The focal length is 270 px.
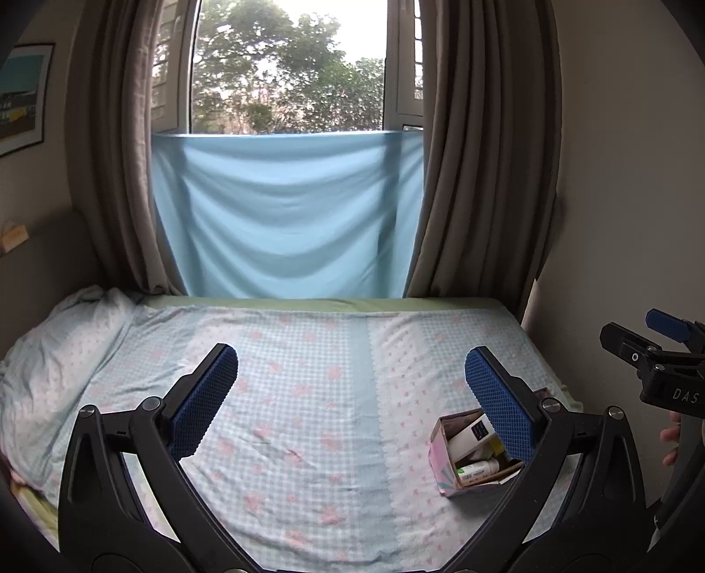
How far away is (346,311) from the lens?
3.337 ft

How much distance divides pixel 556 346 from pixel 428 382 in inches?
25.51

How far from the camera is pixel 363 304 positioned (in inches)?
41.70

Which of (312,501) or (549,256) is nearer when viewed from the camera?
(312,501)

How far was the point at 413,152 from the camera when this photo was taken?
3.357 feet

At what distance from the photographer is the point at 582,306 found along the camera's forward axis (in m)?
0.724

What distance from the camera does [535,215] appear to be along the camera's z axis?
83.4cm

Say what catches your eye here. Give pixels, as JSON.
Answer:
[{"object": "pillow", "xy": [49, 353]}]

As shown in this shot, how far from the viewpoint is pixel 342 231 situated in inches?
46.65

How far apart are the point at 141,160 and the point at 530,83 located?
142.4cm

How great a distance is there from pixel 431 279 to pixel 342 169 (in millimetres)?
591

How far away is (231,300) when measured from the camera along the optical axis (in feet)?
3.436

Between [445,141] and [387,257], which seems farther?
[387,257]

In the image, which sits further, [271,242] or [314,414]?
[271,242]

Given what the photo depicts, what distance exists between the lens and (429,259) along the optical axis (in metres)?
1.041

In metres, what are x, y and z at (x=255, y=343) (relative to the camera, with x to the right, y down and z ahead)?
(-0.324, 0.242, 0.848)

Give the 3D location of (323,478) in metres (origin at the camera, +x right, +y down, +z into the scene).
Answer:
(-0.065, 0.463, 0.473)

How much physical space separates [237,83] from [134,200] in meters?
0.657
